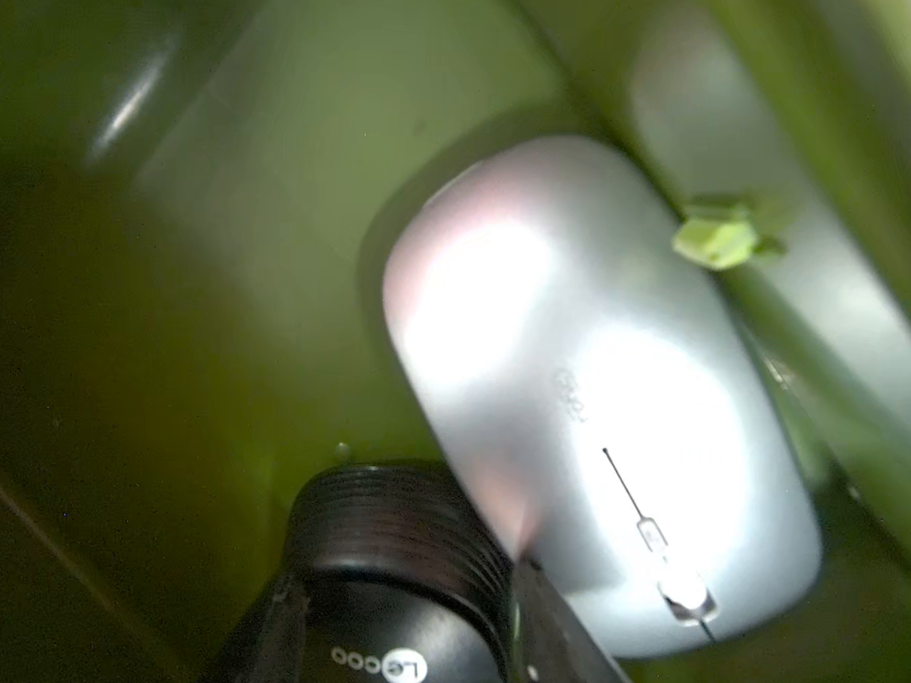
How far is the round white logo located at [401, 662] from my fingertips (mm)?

12mm.

